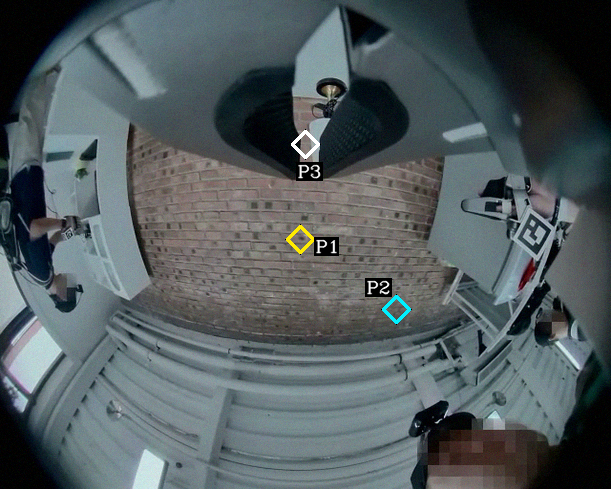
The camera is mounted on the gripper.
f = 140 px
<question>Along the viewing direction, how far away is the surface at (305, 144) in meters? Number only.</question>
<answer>0.625</answer>
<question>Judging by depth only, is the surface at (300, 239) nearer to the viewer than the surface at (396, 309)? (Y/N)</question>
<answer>Y</answer>
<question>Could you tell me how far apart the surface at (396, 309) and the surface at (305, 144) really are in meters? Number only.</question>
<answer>1.336</answer>
